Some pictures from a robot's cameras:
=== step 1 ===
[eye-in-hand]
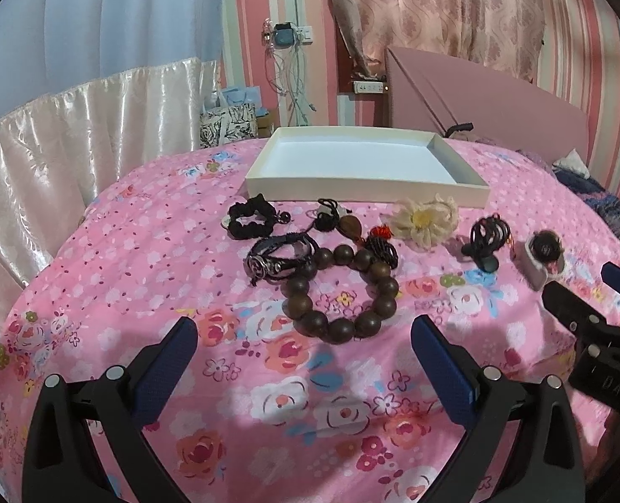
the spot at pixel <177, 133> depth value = 60.4 centimeters
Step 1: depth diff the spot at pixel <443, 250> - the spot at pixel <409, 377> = 9.6 centimeters
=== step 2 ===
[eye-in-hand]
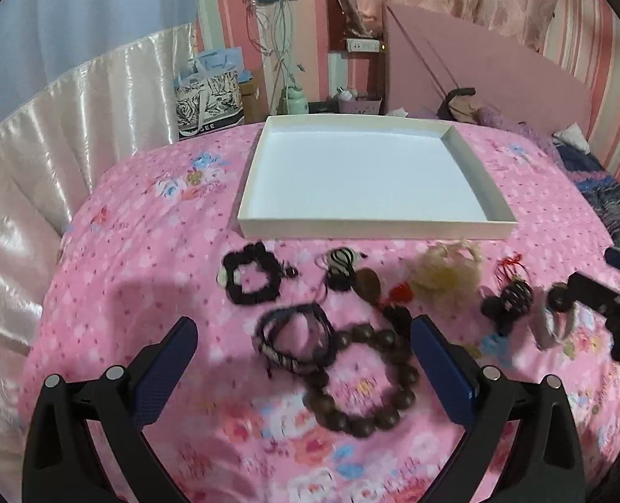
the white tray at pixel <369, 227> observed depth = 25.5 centimeters
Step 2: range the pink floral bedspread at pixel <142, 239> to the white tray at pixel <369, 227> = 26.4 centimeters
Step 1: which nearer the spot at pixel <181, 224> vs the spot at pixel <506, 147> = the spot at pixel <181, 224>
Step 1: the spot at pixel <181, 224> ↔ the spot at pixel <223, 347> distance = 18.1 centimeters
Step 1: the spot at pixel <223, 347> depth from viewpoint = 17.3 centimeters
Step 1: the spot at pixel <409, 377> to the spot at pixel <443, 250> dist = 14.6 centimeters
